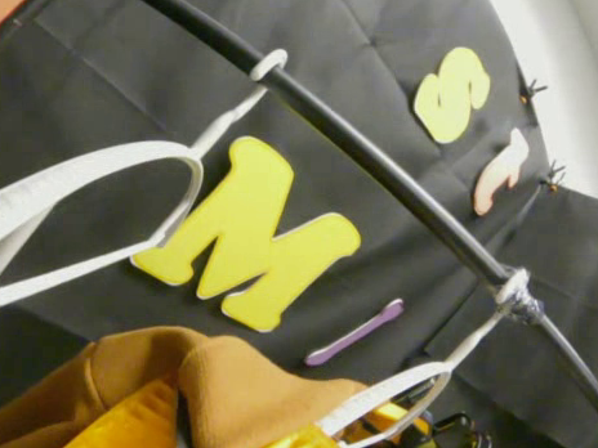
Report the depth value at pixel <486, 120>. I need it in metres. 0.863 m.
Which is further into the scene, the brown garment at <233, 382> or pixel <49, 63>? Pixel <49, 63>.
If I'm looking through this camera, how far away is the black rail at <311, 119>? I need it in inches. 9.1 in.
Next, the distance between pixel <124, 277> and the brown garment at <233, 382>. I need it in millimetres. 492 mm.
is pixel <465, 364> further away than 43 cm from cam Yes.
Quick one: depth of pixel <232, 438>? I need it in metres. 0.095 m.
